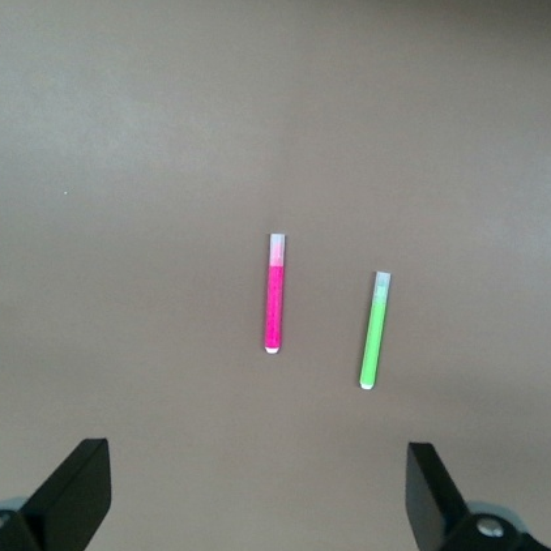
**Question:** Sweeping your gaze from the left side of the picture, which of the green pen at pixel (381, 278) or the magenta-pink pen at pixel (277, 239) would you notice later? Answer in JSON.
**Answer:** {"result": "the green pen"}

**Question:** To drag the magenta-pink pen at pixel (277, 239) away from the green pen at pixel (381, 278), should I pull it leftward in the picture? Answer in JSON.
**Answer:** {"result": "yes"}

